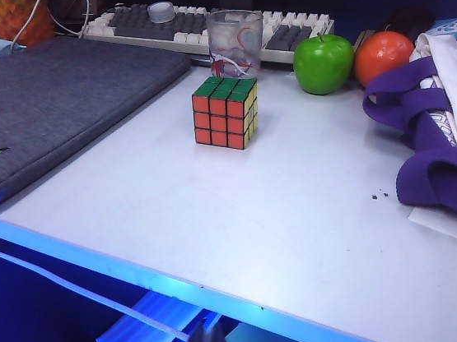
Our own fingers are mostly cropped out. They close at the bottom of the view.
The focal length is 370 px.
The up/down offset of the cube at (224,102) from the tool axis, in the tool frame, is 0.046 m down.
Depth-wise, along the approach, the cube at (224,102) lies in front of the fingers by 0.309 m.
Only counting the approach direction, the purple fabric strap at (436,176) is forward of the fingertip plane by 0.207 m.
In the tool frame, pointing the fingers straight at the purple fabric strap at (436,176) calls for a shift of 0.163 m right and 0.072 m down.
